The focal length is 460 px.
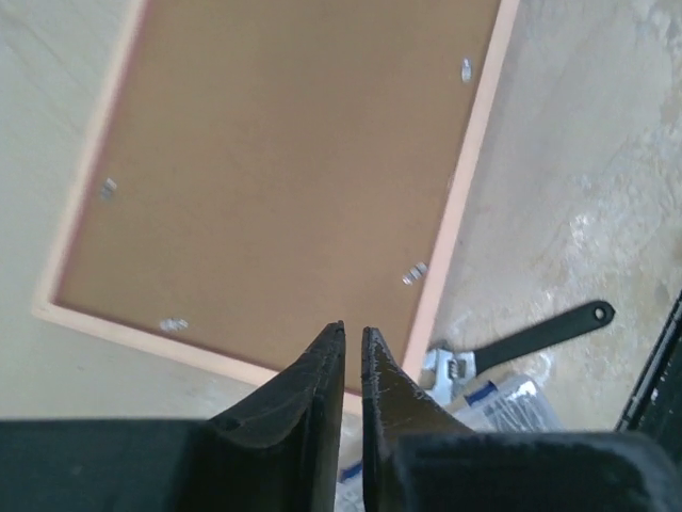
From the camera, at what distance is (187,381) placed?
1.366 ft

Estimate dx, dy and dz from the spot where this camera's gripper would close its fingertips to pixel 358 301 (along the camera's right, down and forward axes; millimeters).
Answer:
(12, 14, 249)

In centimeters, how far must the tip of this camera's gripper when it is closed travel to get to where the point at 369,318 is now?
25.0

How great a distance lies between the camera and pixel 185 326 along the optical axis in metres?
0.414

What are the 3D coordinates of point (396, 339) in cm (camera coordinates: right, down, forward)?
(4.9, 7.2, 39.1)

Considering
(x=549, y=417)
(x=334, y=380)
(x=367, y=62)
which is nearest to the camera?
(x=334, y=380)

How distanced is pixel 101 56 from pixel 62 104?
0.058 m

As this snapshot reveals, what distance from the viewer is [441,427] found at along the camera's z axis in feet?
0.240

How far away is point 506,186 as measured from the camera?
1.313 feet

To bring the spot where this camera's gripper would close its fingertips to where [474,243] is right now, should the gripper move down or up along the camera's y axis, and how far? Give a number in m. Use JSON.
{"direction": "up", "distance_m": 0.036}

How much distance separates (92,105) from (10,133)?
3.19 inches

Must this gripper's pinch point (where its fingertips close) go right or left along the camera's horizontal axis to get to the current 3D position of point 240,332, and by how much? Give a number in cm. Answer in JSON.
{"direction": "left", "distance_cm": 9.1}

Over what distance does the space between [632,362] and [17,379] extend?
1.800 feet

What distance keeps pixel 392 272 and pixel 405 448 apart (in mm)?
356

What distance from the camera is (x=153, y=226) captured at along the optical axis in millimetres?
418

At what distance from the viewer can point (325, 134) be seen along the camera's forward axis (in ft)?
1.332

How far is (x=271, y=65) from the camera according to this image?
1.360 feet

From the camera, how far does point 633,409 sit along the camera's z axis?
378 millimetres

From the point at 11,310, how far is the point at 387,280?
13.49 inches

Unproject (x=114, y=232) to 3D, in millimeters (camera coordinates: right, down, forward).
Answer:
(-202, -21, 426)

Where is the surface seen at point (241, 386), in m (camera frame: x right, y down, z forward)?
(-0.087, 0.115, 0.411)

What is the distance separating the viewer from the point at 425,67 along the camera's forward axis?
401 millimetres

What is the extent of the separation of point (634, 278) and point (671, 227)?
0.189 ft

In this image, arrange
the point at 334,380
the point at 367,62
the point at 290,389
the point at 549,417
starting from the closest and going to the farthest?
the point at 290,389, the point at 334,380, the point at 549,417, the point at 367,62

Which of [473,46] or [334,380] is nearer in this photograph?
[334,380]

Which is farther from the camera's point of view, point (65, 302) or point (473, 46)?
point (65, 302)
